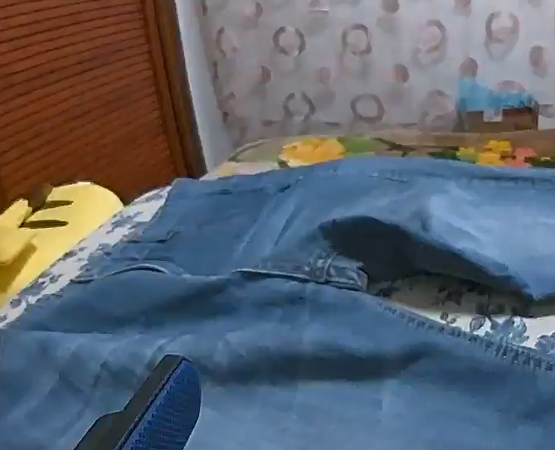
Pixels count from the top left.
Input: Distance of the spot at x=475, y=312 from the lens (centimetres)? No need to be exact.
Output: 33
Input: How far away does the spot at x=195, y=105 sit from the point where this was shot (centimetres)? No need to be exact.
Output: 260
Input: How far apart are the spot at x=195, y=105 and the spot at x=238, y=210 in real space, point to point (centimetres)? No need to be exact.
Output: 217
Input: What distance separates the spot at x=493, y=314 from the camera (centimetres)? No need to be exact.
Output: 33
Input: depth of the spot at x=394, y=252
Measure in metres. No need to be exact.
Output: 0.38
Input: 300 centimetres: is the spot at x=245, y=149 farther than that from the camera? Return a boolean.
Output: False
